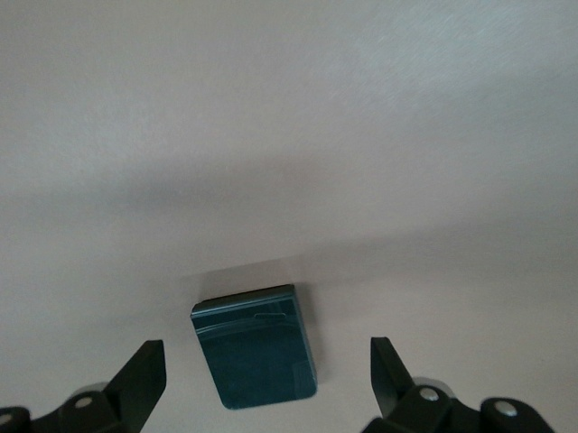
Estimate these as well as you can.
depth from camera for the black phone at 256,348 23.1 centimeters
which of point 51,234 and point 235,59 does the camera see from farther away Point 51,234
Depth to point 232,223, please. 22.6 centimeters
